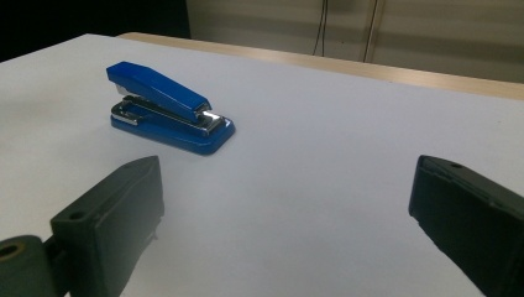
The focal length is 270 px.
- the blue stapler grasp width: 5.7 cm.
